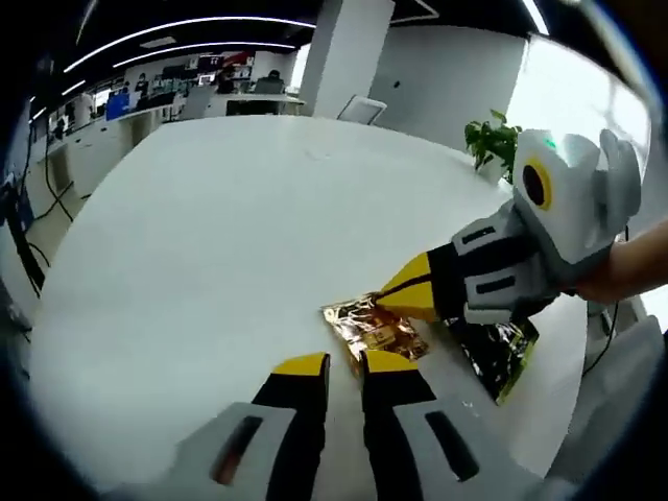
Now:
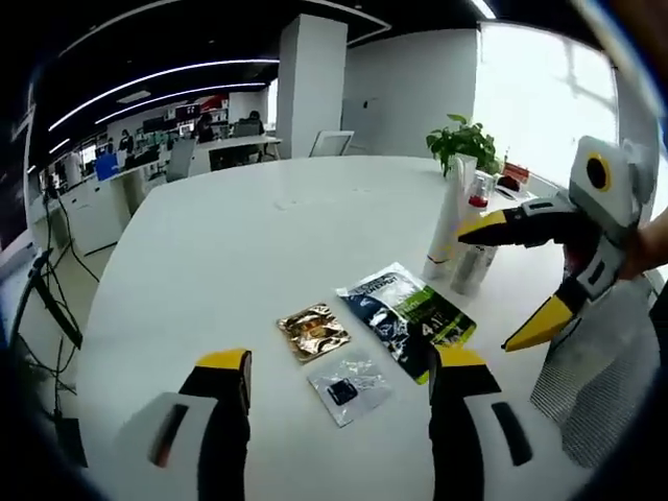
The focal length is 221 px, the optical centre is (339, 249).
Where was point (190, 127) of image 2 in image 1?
[210, 78]
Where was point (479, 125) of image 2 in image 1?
[517, 128]
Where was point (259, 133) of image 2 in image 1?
[281, 92]
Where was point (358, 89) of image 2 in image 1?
[393, 68]
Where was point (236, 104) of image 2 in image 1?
[261, 63]
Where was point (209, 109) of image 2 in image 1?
[233, 64]
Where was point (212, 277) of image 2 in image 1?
[217, 224]
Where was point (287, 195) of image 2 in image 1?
[319, 147]
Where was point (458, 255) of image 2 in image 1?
hidden
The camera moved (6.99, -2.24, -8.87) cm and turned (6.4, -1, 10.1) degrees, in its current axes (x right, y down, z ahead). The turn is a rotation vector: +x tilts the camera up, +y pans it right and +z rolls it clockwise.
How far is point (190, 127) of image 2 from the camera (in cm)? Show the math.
Match in image 1: (210, 78)
Lens distortion: too large to triangulate
Estimated depth: about 342.9 cm
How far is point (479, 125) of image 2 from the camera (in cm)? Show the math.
Match in image 1: (517, 128)
Lens distortion: too large to triangulate
Estimated depth: about 84.0 cm
